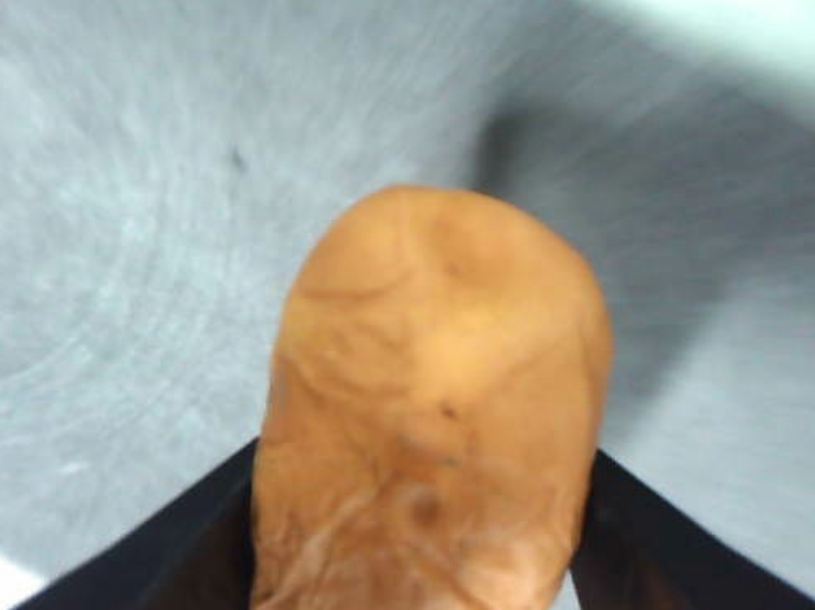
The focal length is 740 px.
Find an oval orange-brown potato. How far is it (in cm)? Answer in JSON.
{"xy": [441, 355], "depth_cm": 9.1}
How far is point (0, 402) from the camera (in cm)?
20.5
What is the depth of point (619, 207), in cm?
16.2
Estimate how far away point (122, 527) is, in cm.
20.8
